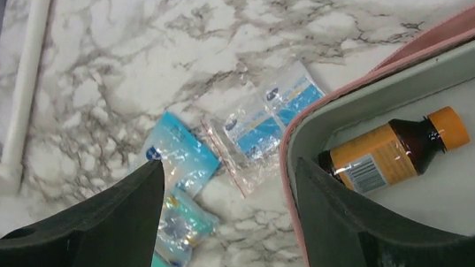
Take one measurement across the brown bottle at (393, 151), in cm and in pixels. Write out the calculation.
Physical span: about 4.0 cm
Edges: (382, 126), (406, 178)
Span in pixels = sqrt((406 - 382)^2 + (178 - 126)^2) = 57 px
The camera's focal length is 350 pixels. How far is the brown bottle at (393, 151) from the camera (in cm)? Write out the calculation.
Distance from the camera = focal length * physical span / span in pixels = 350 * 4.0 / 57 = 24.6 cm
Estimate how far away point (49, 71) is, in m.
0.533
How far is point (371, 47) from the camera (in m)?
0.305
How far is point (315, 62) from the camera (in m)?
0.328
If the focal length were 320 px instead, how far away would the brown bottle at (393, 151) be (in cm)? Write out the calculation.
Distance from the camera = focal length * physical span / span in pixels = 320 * 4.0 / 57 = 22.5 cm
